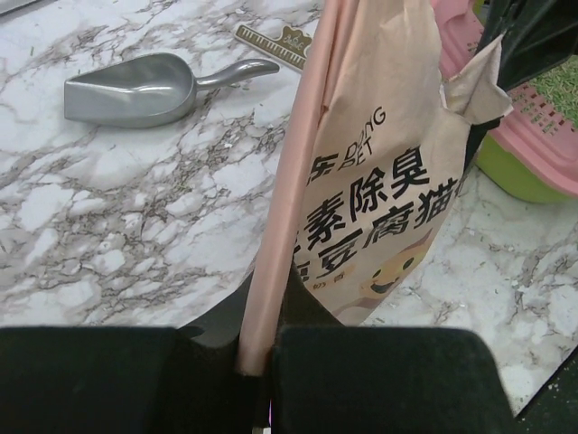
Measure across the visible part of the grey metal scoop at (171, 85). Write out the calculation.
Actual size ≈ 22.9 cm
Endpoints: (64, 110), (273, 63)
Size in pixels = sqrt((273 - 64)^2 + (110 - 63)^2) = 214 px
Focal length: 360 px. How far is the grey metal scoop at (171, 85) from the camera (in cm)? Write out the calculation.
Depth = focal length * actual size / size in pixels = 360 * 22.9 / 214 = 38.5 cm
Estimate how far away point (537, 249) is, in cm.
38.9
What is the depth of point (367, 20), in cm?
11.0
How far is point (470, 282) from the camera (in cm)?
37.1
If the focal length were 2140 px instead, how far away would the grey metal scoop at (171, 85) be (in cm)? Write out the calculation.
Depth = focal length * actual size / size in pixels = 2140 * 22.9 / 214 = 229.0 cm
